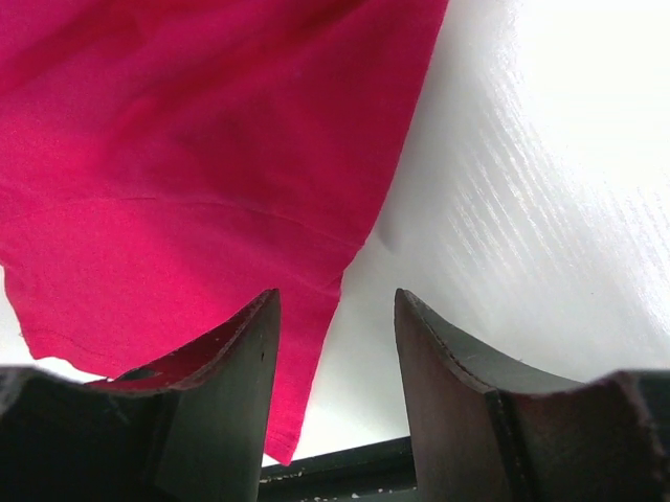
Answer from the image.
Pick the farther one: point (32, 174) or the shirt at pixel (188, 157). point (32, 174)
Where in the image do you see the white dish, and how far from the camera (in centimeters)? not found
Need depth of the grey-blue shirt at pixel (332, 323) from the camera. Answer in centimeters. not in this picture
